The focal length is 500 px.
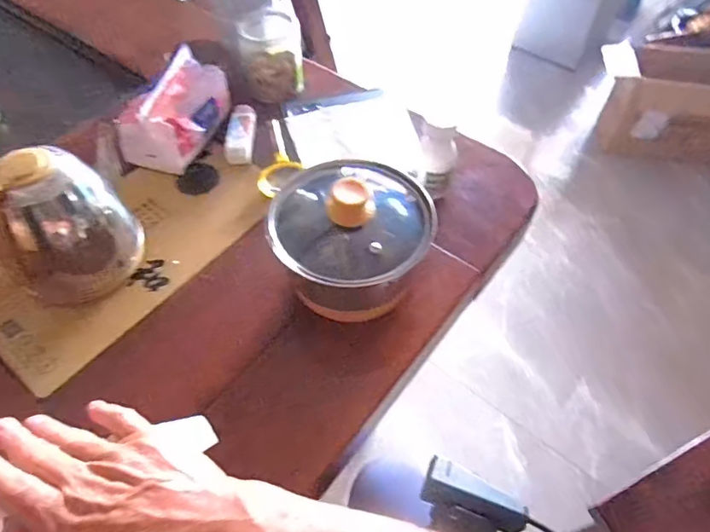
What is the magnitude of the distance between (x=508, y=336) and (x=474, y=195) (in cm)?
73.9

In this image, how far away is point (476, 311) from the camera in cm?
133.2

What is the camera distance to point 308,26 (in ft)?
4.20

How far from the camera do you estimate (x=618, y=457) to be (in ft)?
3.70

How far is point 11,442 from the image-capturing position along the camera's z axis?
13.59 inches

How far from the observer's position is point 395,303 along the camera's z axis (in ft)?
1.75

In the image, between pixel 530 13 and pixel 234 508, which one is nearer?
pixel 234 508

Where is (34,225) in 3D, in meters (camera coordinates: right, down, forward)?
(-0.312, -0.039, 0.488)

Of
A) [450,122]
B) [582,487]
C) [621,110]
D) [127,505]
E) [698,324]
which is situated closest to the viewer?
[127,505]

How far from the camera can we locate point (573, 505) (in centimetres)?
107.6

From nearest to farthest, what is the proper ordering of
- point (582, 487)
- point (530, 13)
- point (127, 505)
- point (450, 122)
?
point (127, 505)
point (582, 487)
point (530, 13)
point (450, 122)

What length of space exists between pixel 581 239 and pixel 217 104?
1158mm

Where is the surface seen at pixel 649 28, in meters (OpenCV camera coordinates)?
(1.304, -1.051, 2.216)

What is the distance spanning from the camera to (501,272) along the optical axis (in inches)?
54.62

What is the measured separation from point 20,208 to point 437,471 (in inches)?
17.42

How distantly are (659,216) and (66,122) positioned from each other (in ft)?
5.49

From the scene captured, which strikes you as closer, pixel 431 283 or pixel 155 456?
pixel 155 456

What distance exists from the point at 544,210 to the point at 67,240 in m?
1.36

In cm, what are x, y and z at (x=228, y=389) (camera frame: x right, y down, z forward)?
(-12.3, 11.9, 48.5)

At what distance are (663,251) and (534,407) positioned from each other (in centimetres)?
82.0

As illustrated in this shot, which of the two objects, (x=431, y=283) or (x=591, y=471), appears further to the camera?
(x=591, y=471)

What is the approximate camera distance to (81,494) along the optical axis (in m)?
0.31

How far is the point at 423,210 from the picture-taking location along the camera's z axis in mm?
500
